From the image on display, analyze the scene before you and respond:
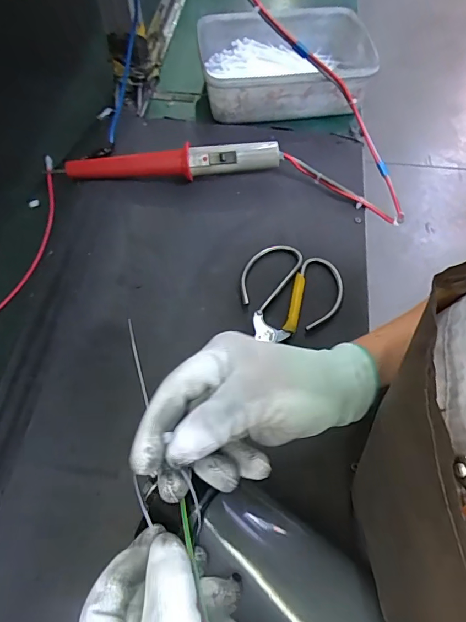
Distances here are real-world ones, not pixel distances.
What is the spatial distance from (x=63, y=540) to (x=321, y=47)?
0.673m

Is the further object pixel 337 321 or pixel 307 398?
pixel 337 321

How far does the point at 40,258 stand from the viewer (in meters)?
0.466

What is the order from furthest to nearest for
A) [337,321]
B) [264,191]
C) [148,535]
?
[264,191] → [337,321] → [148,535]

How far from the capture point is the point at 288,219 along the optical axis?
0.488 metres

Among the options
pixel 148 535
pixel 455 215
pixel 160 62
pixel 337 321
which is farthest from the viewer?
pixel 455 215

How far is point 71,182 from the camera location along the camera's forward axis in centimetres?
51.8

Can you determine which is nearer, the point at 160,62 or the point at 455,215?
the point at 160,62

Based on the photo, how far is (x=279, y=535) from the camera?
0.292m

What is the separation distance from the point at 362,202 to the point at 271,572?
0.385 metres

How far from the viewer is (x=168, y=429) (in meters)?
0.249

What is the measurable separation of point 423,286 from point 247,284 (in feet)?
3.713

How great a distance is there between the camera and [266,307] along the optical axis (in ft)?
1.393

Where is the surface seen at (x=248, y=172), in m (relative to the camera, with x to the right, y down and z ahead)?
(0.018, -0.165, 0.511)

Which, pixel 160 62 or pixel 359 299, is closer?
pixel 359 299

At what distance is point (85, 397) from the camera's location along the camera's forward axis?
0.385 meters

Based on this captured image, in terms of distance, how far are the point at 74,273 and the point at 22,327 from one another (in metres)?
0.076

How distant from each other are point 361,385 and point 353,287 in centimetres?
17.7

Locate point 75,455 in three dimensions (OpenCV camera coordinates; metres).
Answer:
(-0.132, 0.121, 0.358)

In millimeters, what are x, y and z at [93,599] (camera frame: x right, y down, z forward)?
(-75, 154, 229)

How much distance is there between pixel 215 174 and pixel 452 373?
1.242 ft

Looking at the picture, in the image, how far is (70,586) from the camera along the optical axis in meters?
0.316

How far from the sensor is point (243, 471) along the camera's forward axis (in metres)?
0.268
